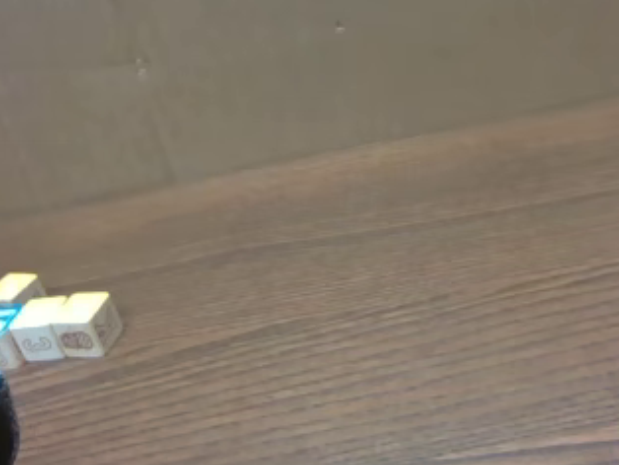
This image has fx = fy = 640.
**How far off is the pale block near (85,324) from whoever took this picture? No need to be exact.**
It's 41 centimetres away.

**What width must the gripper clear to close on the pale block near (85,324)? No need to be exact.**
roughly 4 centimetres

